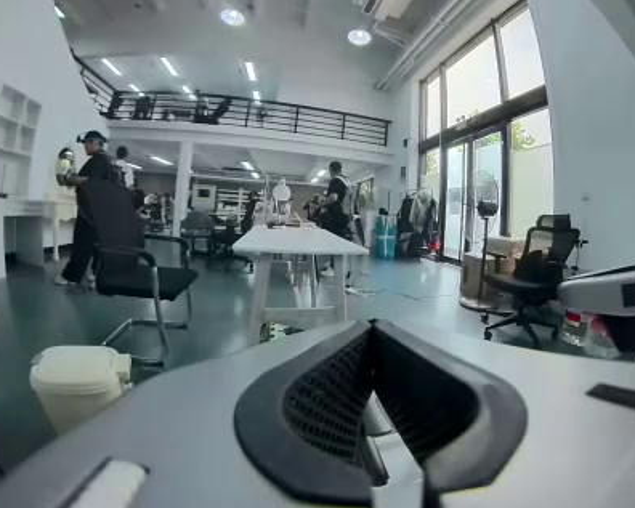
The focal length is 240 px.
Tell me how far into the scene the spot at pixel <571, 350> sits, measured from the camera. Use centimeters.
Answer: It's roughly 114.1 cm from the lens.
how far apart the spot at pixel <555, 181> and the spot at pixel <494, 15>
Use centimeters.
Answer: Straight line: 311.0 cm.
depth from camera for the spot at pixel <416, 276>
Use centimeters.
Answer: Depth: 341.0 cm.
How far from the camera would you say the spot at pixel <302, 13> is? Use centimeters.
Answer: The camera is 414.7 cm from the spot at pixel <302, 13>.
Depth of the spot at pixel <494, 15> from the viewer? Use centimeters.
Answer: 198.6 cm or so.
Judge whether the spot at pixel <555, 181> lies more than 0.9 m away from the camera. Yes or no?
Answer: yes
